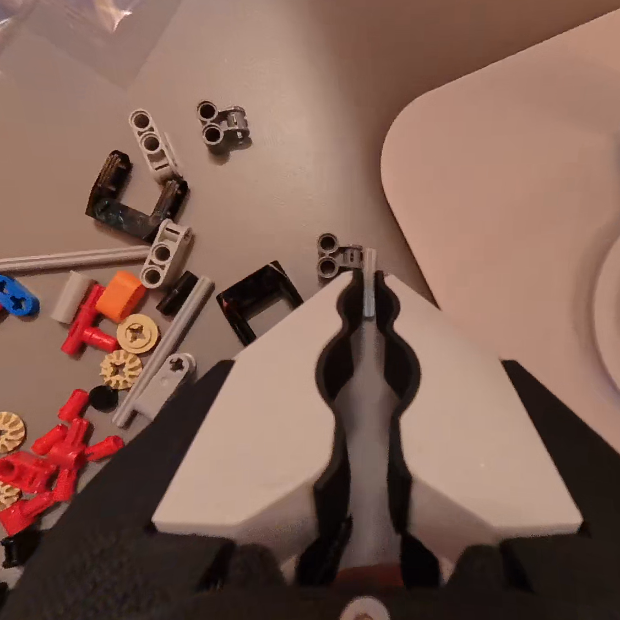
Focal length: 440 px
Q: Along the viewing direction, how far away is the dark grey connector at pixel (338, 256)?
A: 150mm
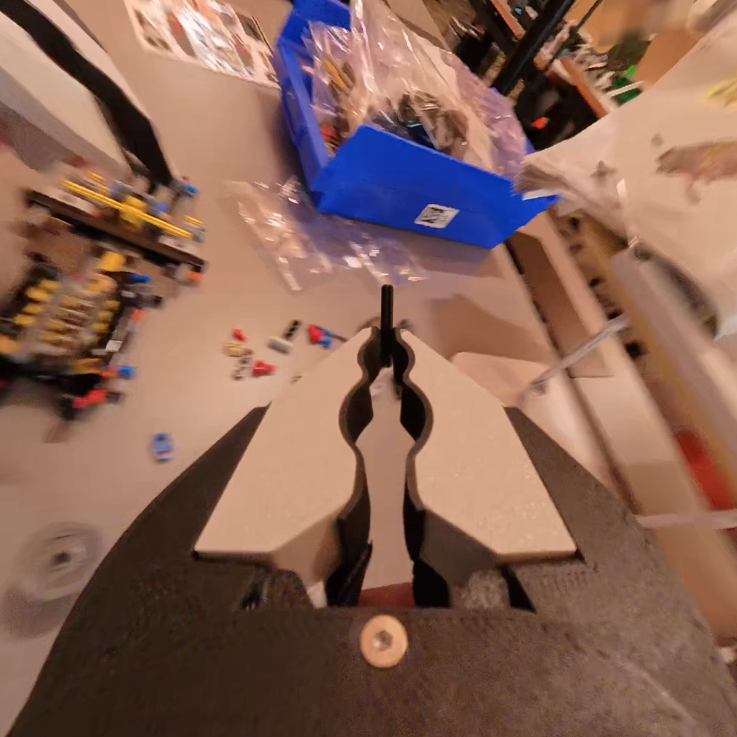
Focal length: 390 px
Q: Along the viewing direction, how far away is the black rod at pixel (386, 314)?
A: 140mm
